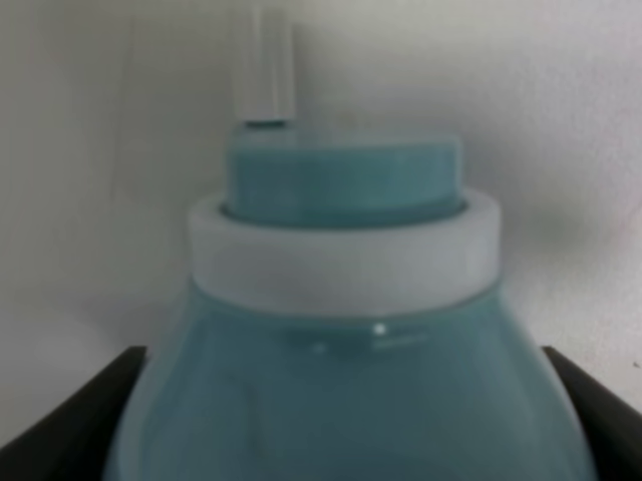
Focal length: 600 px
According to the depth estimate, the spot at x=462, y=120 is 126 mm from the camera.
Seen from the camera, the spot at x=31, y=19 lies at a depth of 128 mm.
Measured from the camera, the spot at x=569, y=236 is 130 mm away.
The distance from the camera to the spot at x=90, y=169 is 136 mm.
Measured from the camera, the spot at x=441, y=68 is 123 mm away.
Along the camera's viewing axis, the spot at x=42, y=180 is 138 mm out.
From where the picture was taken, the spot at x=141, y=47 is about 127 mm away.
